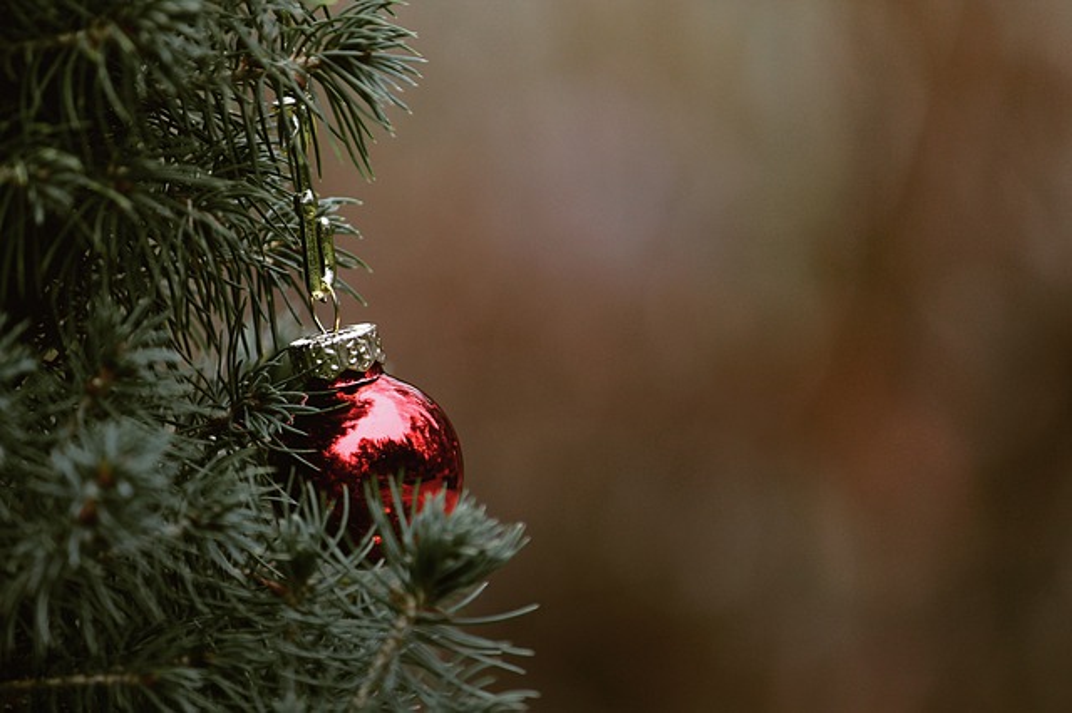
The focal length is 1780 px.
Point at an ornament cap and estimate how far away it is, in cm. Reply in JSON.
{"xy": [337, 352], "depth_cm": 38.3}
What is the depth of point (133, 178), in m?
0.332
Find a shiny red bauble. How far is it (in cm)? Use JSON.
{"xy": [371, 432], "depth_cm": 37.8}
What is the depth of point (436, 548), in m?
0.315
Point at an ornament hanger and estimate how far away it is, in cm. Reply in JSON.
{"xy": [310, 216], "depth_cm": 37.9}
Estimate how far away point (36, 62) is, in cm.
31.5
